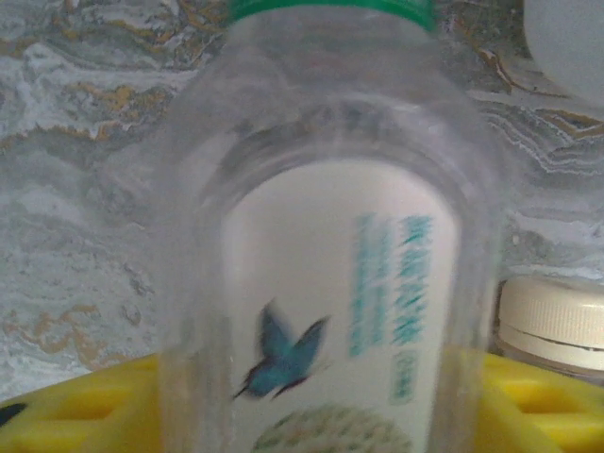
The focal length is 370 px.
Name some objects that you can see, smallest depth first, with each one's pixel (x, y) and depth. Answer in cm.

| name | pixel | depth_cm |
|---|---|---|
| white plastic object | [564, 39] | 7.6 |
| white plastic object | [557, 324] | 9.2 |

